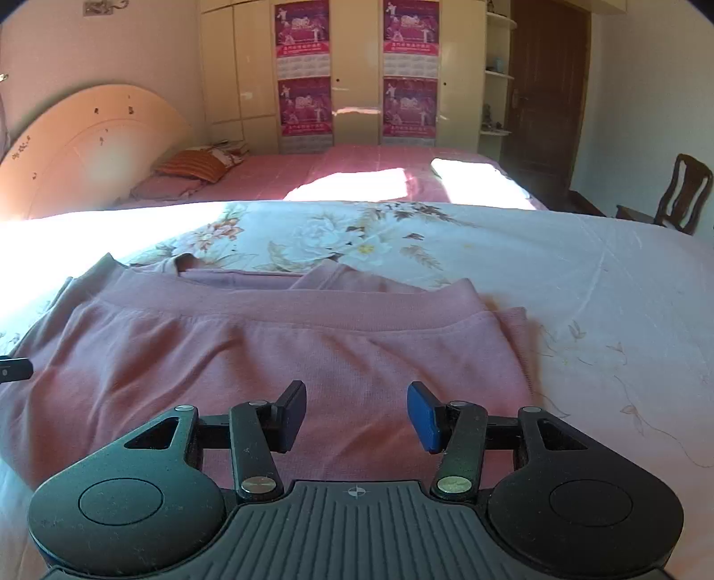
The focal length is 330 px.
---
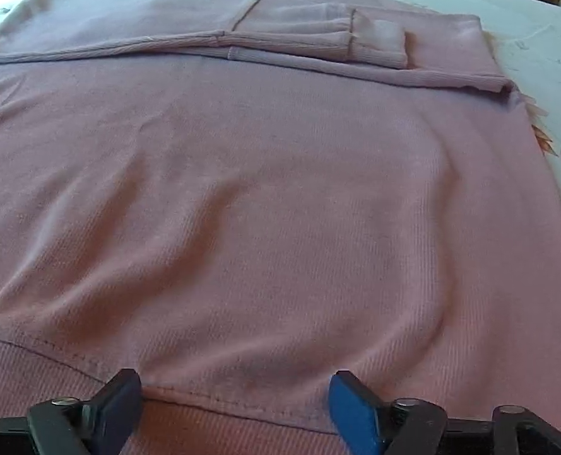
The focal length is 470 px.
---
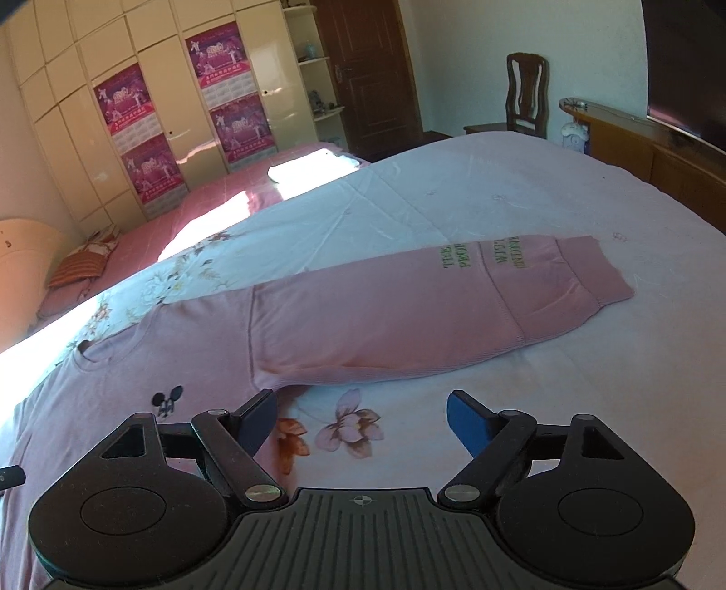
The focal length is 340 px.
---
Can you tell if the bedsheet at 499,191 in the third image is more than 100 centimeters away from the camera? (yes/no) no
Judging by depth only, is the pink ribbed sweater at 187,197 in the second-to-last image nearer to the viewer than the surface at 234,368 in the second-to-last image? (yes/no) no
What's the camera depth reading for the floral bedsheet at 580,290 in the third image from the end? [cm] approximately 29.2 centimeters
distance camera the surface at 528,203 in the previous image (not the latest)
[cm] approximately 24.8 centimeters
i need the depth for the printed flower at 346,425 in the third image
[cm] approximately 25.7 centimeters
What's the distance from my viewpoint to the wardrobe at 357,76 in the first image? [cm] approximately 193.8 centimeters
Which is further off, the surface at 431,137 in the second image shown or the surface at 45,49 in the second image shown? the surface at 45,49 in the second image shown
